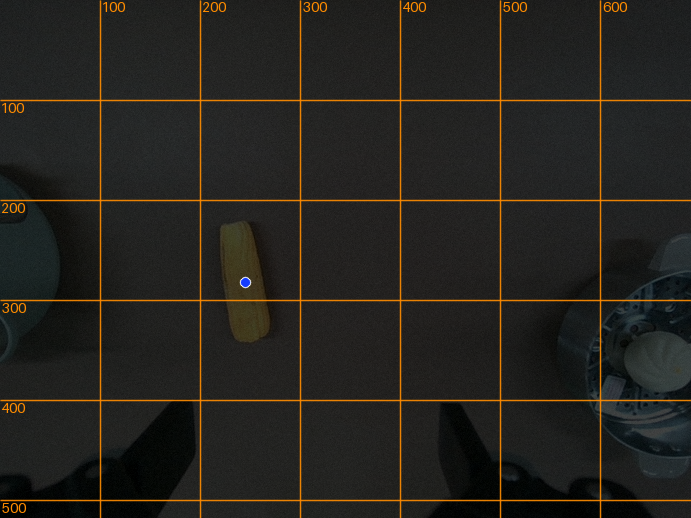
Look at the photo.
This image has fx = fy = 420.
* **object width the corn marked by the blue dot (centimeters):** 5.2
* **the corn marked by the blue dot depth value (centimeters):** 52.3
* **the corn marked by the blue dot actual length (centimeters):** 15.5
